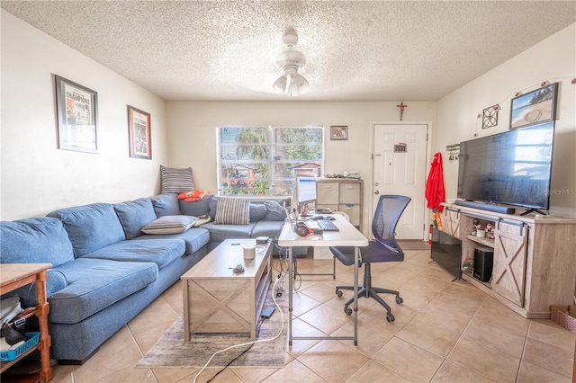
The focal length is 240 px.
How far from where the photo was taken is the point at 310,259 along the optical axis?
3.37 meters

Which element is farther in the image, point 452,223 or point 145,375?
point 452,223

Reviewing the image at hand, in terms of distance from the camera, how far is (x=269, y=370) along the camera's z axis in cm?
145

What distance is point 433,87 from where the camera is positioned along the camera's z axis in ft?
11.4

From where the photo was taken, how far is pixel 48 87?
216cm

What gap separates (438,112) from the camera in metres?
4.05

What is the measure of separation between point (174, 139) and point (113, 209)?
1938 millimetres

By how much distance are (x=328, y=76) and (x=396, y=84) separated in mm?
1014

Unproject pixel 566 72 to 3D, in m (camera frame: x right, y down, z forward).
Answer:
(2.41, -1.03, 2.07)

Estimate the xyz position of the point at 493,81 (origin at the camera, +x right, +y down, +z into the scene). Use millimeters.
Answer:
(2450, -1313, 2846)

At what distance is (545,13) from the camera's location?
188 centimetres

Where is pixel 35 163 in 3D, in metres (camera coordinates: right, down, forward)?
(-2.17, -0.24, 2.06)

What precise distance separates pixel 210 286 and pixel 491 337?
6.81ft

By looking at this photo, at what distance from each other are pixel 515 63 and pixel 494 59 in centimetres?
19

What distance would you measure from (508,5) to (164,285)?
3.72 metres

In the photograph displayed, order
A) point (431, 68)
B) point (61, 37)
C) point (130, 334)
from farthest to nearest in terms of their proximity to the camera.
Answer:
point (431, 68) → point (61, 37) → point (130, 334)

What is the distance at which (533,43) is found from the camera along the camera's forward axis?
231 cm

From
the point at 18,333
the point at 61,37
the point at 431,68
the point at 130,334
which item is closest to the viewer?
the point at 18,333

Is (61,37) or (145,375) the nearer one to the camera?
(145,375)

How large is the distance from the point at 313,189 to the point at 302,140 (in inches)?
71.3

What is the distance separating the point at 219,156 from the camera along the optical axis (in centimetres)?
430

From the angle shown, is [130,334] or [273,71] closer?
[130,334]

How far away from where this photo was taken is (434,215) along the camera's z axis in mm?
3461
